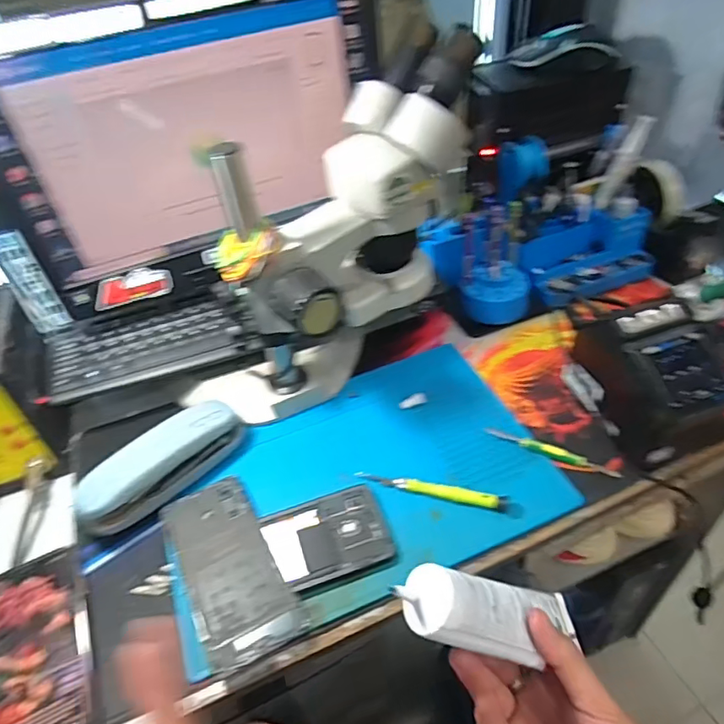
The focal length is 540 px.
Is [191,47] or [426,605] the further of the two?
[191,47]

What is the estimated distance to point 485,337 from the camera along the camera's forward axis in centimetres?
61.4

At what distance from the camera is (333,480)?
1.663 ft

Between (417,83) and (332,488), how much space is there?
14.23 inches

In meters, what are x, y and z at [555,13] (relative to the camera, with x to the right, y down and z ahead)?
(0.236, -0.426, 0.655)

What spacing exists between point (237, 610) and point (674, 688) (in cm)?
91.8

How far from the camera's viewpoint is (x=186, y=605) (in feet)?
1.37

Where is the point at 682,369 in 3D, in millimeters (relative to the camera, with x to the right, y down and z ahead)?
(259, 6, 434)

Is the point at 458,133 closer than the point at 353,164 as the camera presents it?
No

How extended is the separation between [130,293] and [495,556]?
1.437 ft

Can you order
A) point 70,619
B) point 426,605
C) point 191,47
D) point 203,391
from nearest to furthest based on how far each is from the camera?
point 426,605, point 70,619, point 191,47, point 203,391

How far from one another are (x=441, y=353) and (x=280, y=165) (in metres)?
0.26

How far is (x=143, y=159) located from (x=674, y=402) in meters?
0.51

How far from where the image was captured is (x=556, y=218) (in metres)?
0.65

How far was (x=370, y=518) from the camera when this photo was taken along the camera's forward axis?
0.46 meters

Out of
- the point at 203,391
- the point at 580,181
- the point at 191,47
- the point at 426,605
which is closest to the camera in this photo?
the point at 426,605

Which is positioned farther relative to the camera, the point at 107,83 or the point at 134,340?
the point at 134,340

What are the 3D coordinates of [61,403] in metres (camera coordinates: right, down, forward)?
(-0.296, 0.041, 0.528)

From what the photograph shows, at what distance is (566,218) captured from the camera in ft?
2.14

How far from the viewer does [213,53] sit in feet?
1.54

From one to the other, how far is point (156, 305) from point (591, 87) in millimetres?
550

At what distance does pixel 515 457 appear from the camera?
0.49m

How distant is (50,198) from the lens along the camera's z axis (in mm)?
488
